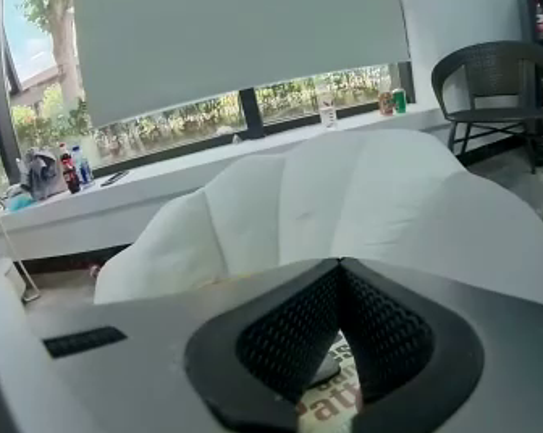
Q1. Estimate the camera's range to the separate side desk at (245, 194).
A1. not in this picture

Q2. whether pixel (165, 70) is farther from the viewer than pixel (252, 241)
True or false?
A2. true

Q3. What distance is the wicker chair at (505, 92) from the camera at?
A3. 69.6 centimeters

